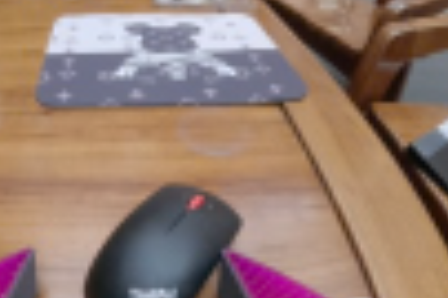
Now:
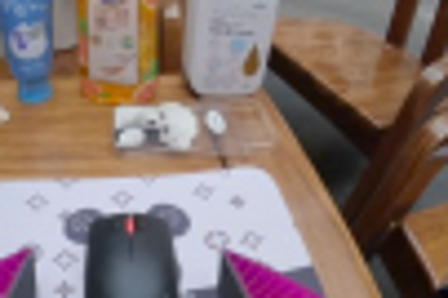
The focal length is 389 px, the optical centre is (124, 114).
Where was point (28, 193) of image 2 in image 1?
[101, 18]
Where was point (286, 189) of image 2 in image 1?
[261, 24]
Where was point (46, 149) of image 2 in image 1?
[109, 4]
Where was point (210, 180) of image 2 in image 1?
[213, 17]
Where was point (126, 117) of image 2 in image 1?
out of view
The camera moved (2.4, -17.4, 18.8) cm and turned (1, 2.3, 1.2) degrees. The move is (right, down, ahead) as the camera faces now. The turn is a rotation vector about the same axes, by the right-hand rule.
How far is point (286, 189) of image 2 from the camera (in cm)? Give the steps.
In image 1: (261, 24)
Lens distortion: too large to triangulate
Depth by eye ≈ 29.9 cm
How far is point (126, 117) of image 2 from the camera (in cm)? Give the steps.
In image 1: out of view, so can't triangulate
Depth by eye ≈ 36.7 cm
